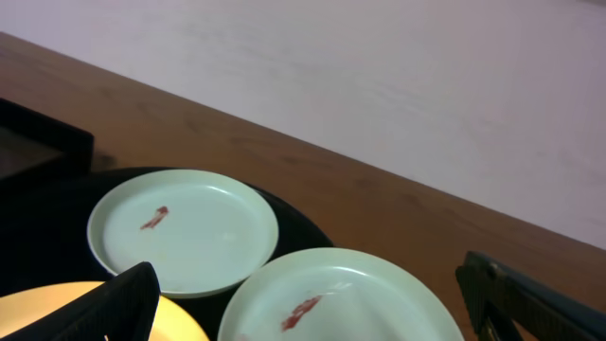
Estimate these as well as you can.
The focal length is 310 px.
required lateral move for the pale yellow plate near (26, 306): Left
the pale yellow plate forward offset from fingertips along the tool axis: 0.076 metres
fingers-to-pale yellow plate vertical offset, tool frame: Down: 0.099 metres
